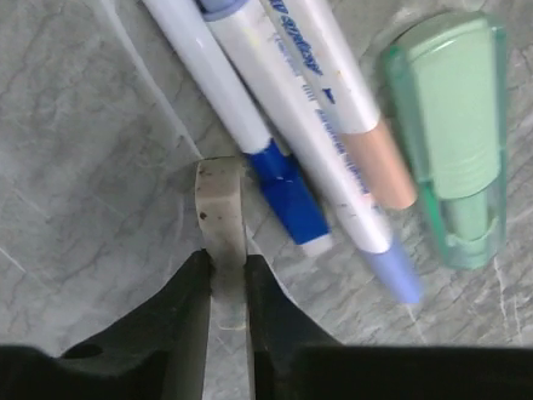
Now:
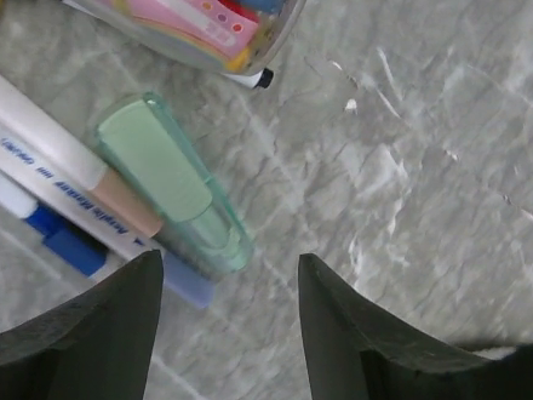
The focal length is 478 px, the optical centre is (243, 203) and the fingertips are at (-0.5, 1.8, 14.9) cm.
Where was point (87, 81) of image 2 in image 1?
out of view
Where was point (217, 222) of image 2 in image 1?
[483, 207]
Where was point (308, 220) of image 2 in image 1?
out of view
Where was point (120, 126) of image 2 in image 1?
[446, 55]
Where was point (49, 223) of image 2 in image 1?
[280, 165]
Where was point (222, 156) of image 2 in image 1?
[519, 120]
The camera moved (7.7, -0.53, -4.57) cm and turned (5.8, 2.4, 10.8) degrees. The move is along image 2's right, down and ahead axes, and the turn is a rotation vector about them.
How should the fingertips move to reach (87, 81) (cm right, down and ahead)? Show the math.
In image 1: out of view, so can't triangulate
Depth by eye ≈ 16.4 cm
Right of the camera = (x − centre x) × depth / focal length = (87 − 243) × 16.4 / 478 = -5.4 cm
Down from the camera = (y − centre y) × depth / focal length = (81 − 203) × 16.4 / 478 = -4.2 cm
Offset = (right, down, depth) − fingertips = (-5.4, -4.2, 16.4) − (-0.5, 1.8, 14.9) = (-4.9, -6.0, 1.5) cm
Is that point where the fingertips would close? no
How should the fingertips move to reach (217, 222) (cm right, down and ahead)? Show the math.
In image 1: (483, 207)
Lens distortion: small
With the camera's turn undone = (483, 207) rotated by (-5.8, -2.4, -10.8) degrees = (460, 212)
Parallax in x = 460 − 217 = 243 px
Pixels from centre = 460 − 243 = 217 px
Depth = (focal length × move right − pixels from centre × move ahead) / parallax = (478 × 7.7 − 217 × (-4.57)) / 243 = (3680.6 − (-991.69)) / 243 = 4672.29 / 243 = 19.2 cm
Right of the camera = (x − centre x) × depth / focal length = (217 − 243) × 19.2 / 478 = -1.0 cm
Down from the camera = (y − centre y) × depth / focal length = (222 − 203) × 19.2 / 478 = 0.8 cm
Offset = (right, down, depth) − fingertips = (-1.0, 0.8, 19.2) − (-0.5, 1.8, 14.9) = (-0.5, -1.0, 4.3) cm
Is that point where the fingertips would close? no
